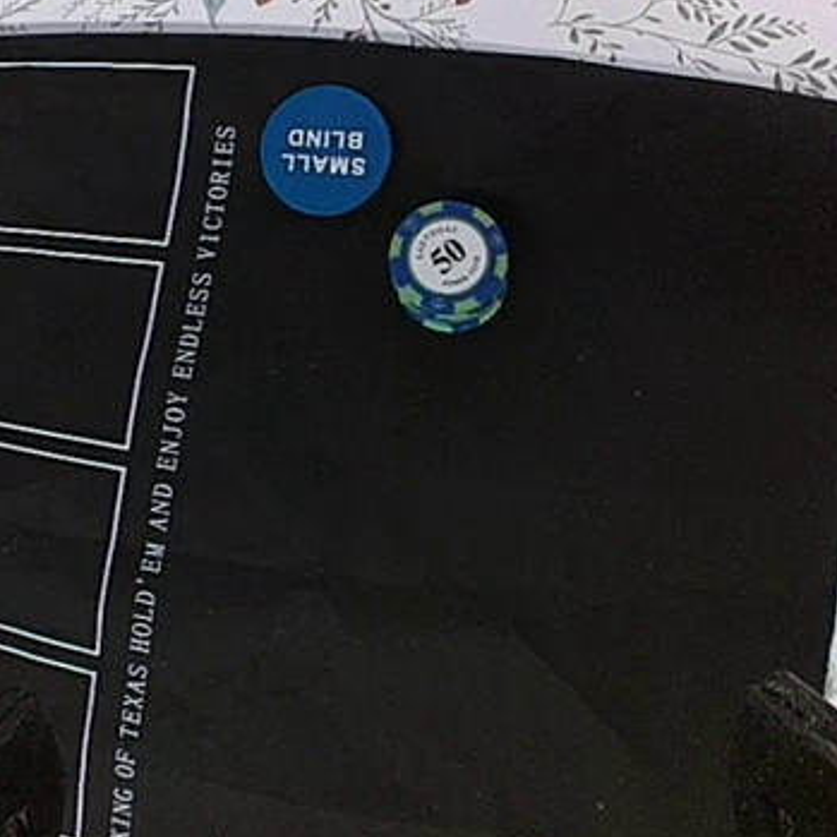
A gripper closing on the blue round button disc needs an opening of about 0.048 metres.
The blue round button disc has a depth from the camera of 0.293 metres.
